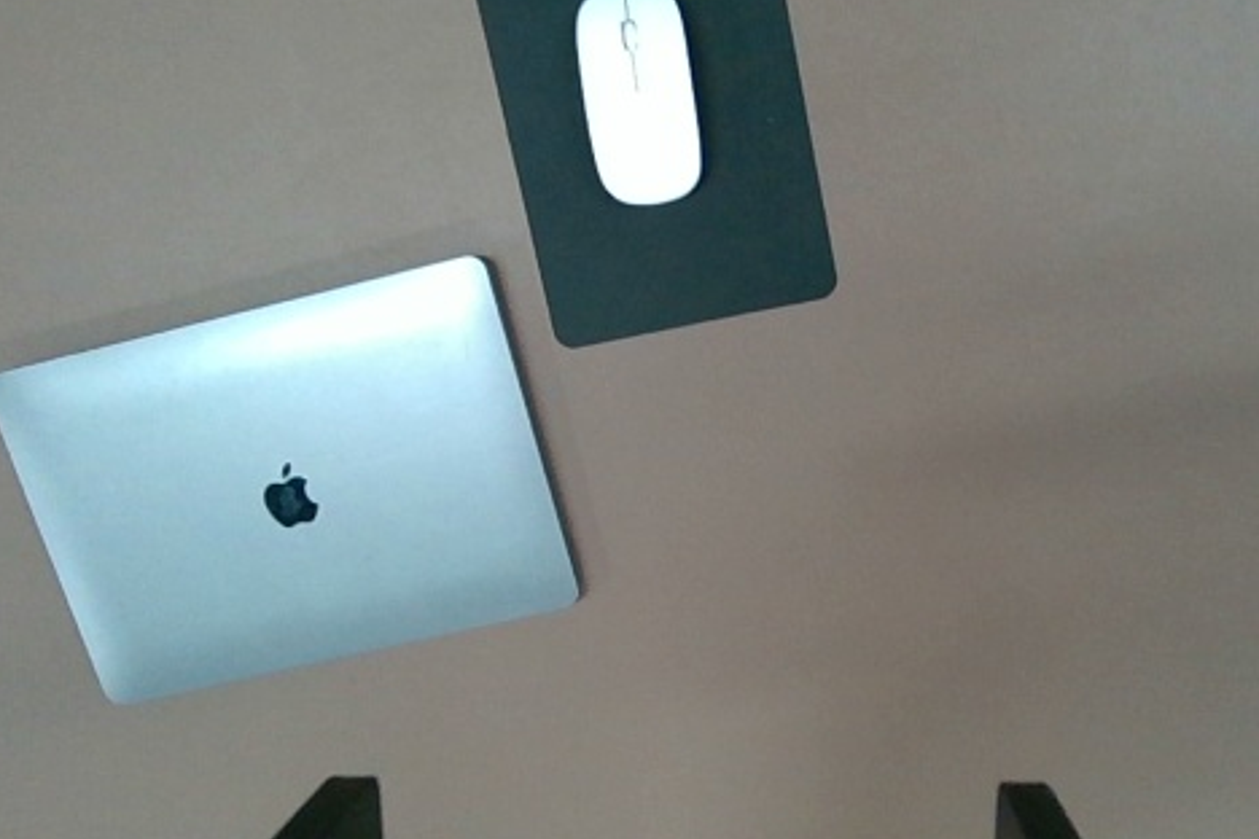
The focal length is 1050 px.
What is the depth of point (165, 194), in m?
0.583
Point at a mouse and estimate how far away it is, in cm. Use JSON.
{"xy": [633, 55], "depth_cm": 55.1}
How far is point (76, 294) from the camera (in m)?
0.595
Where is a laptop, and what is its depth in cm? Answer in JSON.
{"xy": [299, 482], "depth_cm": 60.9}
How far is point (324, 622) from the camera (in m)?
0.628
